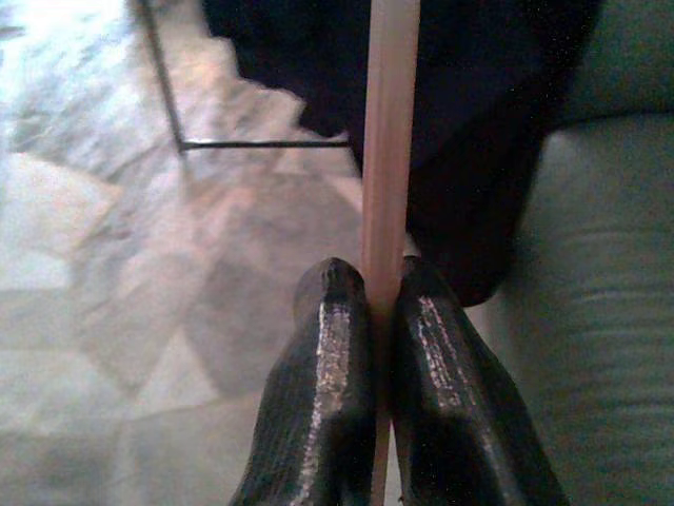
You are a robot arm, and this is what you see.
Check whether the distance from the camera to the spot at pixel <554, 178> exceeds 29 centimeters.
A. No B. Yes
B. Yes
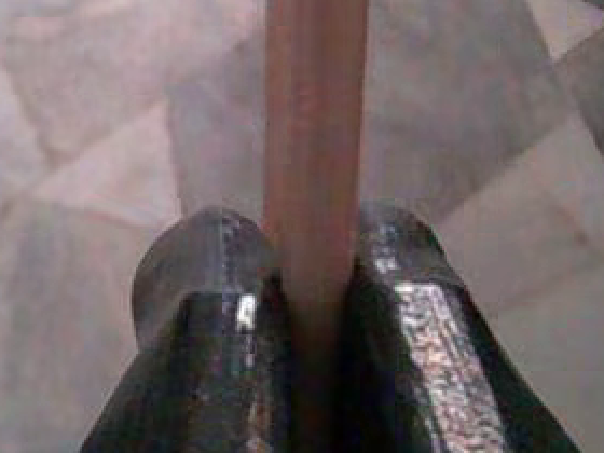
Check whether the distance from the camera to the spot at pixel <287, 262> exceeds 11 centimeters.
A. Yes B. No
B. No
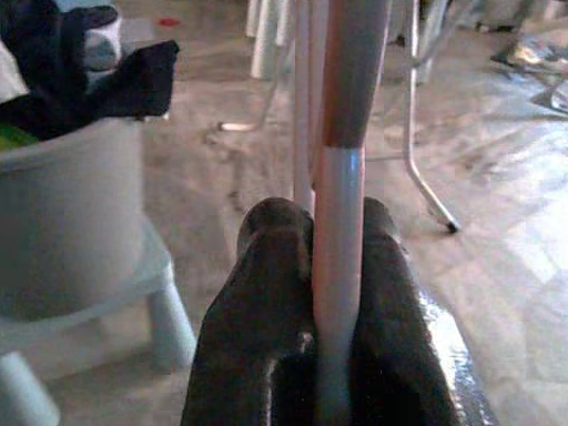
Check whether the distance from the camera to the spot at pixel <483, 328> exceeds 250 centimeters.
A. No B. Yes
A. No
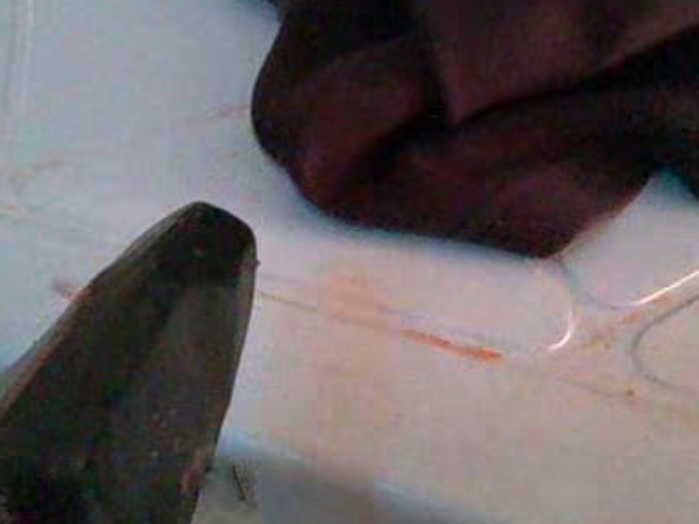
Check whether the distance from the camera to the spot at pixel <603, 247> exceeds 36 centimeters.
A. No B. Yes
A. No
